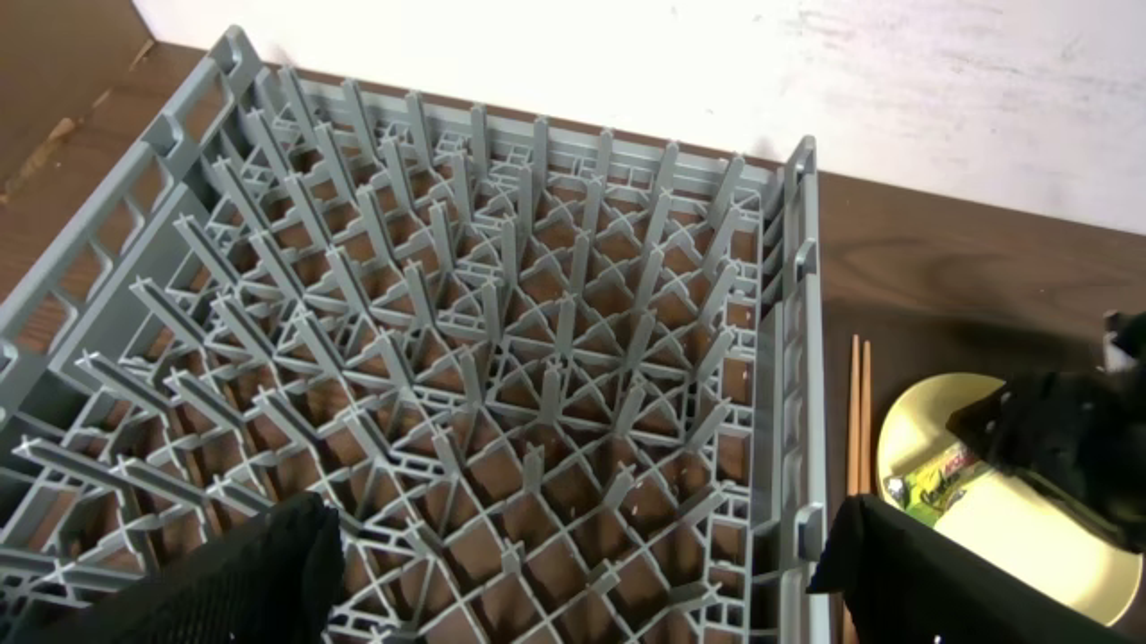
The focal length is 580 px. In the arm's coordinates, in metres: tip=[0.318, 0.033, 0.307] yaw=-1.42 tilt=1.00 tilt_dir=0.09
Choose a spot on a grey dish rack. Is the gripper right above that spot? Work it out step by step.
Grey dish rack: pixel (432, 312)
Going straight down, the gripper lands at: (528, 632)
Gap right in the picture ≈ -0.085 m
Gap up in the picture ≈ 0.215 m
Picture right, in the arm's axes = (cos(yaw), sin(yaw)) = (cos(-1.42), sin(-1.42)) = (0.150, -0.989)
Picture up, in the arm's axes = (-sin(yaw), cos(yaw)) = (0.989, 0.150)
Move = gap right * picture right + gap up * picture up = -0.085 * (0.150, -0.989) + 0.215 * (0.989, 0.150) = (0.200, 0.116) m
Goal = tip + move = (0.318, 0.033) + (0.200, 0.116) = (0.518, 0.149) m
Length of the move = sqrt(0.200^2 + 0.116^2) = 0.231 m
Lined up (within 0.02 m)? 0.231 >= 0.02, so no
